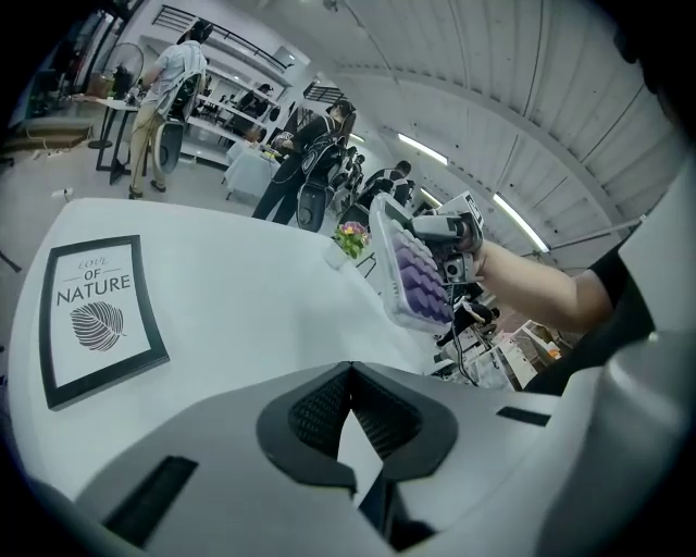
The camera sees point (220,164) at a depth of 2.21 m.
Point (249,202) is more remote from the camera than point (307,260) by 1.62 m.
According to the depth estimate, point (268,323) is 0.24 m from the camera.
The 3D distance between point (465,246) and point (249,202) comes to 2.68 m.
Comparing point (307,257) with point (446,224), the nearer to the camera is point (446,224).
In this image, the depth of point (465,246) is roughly 0.22 m.
